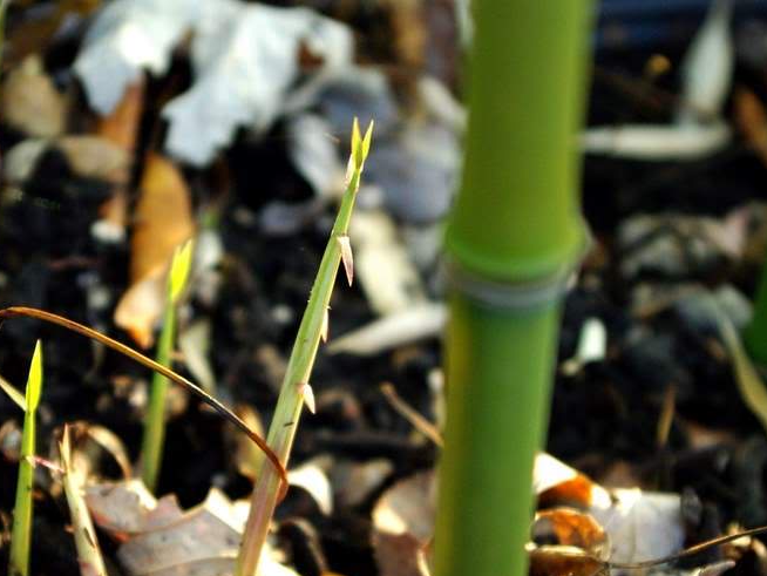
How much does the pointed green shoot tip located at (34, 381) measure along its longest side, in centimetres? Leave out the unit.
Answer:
1.4
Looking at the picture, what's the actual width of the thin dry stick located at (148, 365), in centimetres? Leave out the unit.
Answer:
0.2
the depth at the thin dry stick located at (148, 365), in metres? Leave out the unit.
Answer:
0.342
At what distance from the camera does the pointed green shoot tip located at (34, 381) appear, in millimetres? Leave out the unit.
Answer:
343
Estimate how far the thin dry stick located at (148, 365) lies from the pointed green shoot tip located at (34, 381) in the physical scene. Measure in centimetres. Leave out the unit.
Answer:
2.2
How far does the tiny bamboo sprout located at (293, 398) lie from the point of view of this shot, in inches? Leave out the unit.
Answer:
13.2
